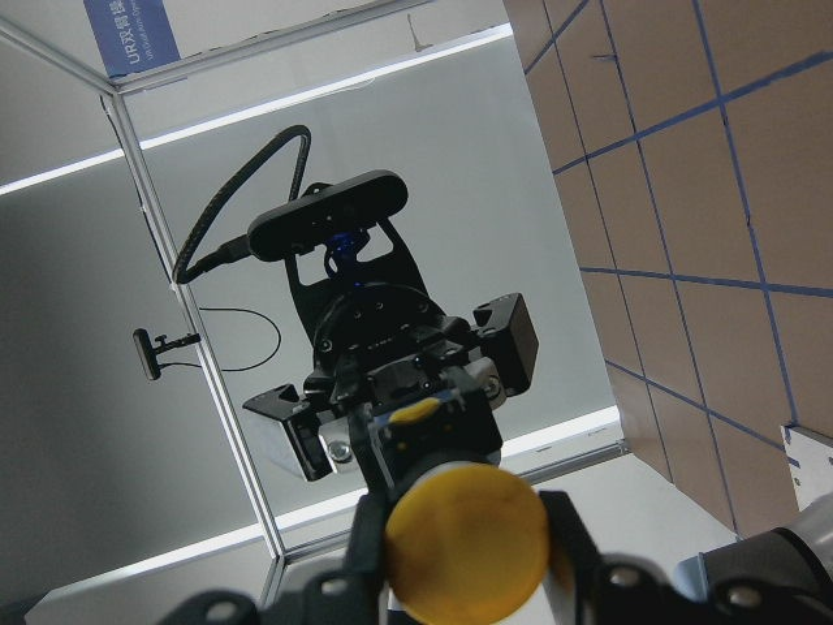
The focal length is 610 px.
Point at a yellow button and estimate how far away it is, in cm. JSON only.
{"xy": [466, 537], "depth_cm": 13.6}
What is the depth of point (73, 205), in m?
2.342
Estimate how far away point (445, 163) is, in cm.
241.7
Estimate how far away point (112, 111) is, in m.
1.348
